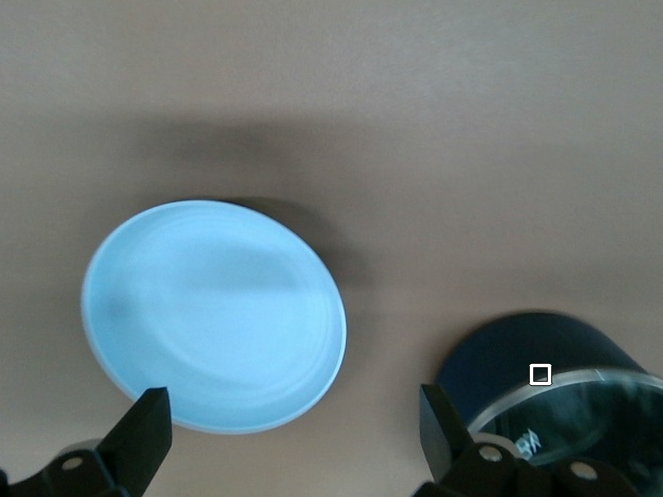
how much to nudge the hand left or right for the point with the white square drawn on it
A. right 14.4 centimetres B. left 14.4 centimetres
A
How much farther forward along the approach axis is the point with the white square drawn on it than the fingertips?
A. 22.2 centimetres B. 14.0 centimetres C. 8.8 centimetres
C
